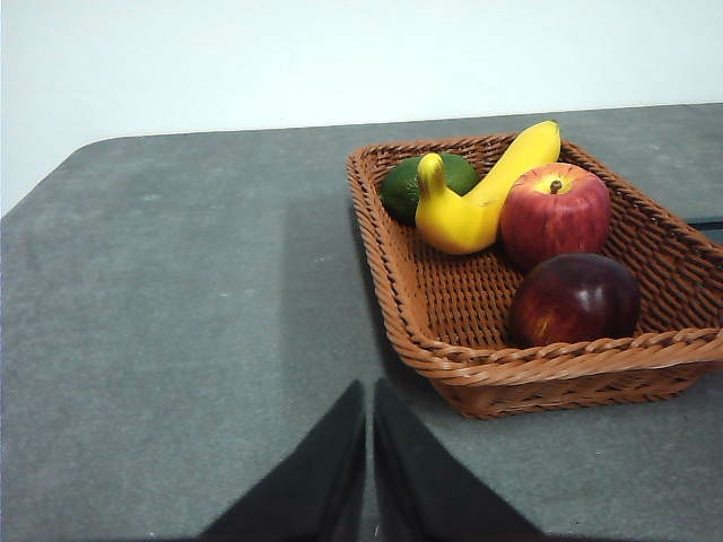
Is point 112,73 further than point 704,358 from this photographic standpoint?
Yes

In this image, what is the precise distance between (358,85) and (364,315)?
435 millimetres

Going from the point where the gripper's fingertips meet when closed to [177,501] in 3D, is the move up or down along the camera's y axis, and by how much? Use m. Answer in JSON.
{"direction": "down", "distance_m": 0.074}

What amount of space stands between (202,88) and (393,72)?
0.246 meters

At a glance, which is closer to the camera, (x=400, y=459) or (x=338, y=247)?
(x=400, y=459)

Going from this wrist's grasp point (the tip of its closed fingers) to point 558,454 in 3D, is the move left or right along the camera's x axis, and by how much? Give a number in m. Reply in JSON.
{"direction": "right", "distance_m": 0.090}

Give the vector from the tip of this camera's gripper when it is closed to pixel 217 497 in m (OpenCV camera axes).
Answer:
(-0.070, 0.072, 0.110)

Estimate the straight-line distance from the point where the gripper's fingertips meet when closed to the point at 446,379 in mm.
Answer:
98

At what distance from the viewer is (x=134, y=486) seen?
238mm

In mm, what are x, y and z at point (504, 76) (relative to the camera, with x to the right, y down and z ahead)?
(182, -267, 701)

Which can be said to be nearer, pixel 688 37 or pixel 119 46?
pixel 119 46

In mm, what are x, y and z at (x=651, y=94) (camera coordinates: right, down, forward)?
(406, -257, 746)

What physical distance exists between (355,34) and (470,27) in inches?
5.84

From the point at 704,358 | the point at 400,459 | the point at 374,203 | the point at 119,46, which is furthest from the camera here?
the point at 119,46

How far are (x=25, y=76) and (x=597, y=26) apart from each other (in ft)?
2.367

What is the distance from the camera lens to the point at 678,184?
517 millimetres

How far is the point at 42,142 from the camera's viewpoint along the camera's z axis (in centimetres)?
66.2

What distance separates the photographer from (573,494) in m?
0.231

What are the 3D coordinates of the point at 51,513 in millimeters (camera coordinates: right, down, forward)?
(-141, 107, 227)

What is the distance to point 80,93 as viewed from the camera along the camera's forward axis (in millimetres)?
637

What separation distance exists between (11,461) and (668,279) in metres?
0.367

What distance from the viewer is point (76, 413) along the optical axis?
0.906ft

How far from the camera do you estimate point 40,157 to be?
672 millimetres

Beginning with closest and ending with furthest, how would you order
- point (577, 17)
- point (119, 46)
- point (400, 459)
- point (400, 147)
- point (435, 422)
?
point (400, 459)
point (435, 422)
point (400, 147)
point (119, 46)
point (577, 17)

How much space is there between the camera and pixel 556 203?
32.0cm

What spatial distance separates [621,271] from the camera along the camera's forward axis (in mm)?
267

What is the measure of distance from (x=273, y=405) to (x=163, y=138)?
51.1 cm
